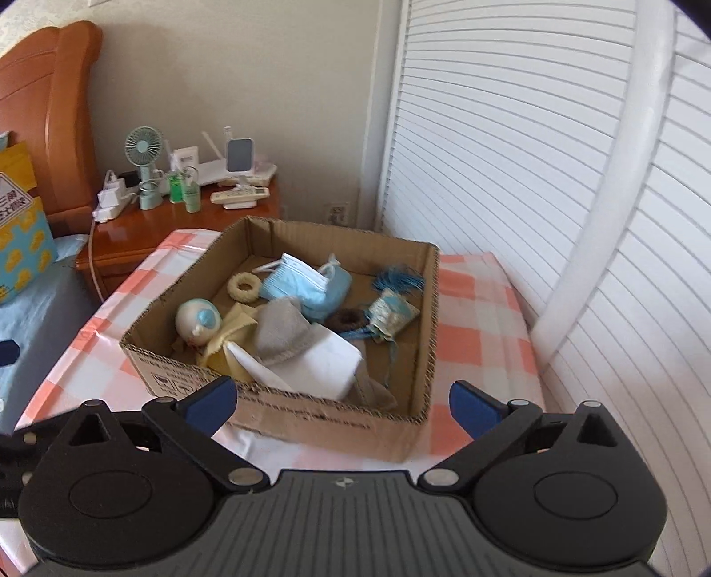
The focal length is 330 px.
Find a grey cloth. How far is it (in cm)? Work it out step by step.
Location: (282, 335)
Endpoints: (254, 343), (303, 316)
Apparent span = √((303 - 254)² + (343 - 316)²) = 56 px
True span ≈ 5.3 cm
Depth = focal length · true span / apparent span = 330 · 5.3 / 56 = 31.2 cm
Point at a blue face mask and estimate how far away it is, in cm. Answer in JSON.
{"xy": [322, 289], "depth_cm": 32.3}
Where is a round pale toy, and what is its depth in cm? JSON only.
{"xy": [198, 321], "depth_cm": 28.4}
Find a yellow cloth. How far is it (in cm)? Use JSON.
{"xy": [238, 327], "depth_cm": 29.8}
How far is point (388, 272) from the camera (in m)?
0.42
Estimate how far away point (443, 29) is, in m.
0.51
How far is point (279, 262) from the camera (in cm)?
37.3
